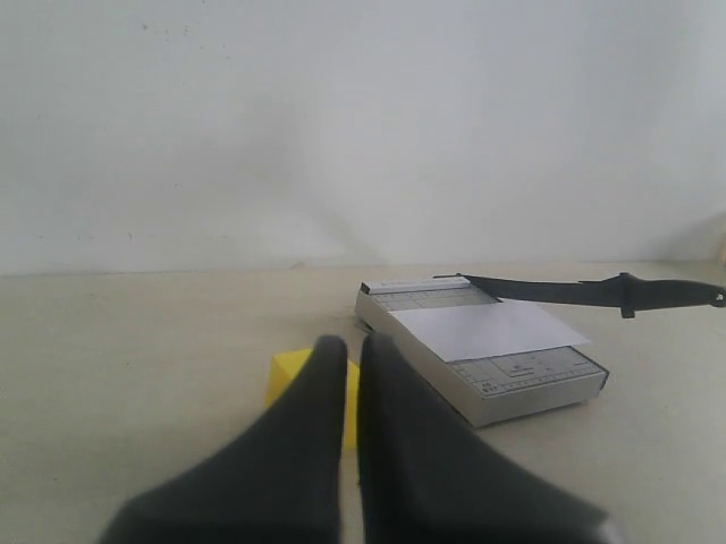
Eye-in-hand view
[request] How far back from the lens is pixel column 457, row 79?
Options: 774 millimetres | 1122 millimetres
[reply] 774 millimetres
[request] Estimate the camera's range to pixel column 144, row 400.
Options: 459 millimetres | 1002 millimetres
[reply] 459 millimetres
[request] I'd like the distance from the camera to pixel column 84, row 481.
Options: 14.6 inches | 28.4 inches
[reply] 14.6 inches
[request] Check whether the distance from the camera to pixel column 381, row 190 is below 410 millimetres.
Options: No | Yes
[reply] No
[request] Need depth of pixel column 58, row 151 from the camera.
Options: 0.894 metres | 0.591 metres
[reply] 0.591 metres
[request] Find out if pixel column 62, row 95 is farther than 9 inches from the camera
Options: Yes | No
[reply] Yes
